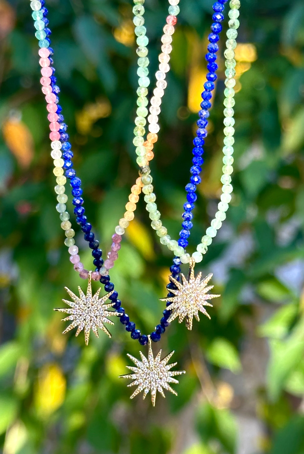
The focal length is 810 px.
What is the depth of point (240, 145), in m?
0.368
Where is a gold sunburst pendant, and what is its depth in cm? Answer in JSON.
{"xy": [87, 312], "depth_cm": 26.3}
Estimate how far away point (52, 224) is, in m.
0.375
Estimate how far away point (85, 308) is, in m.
0.263
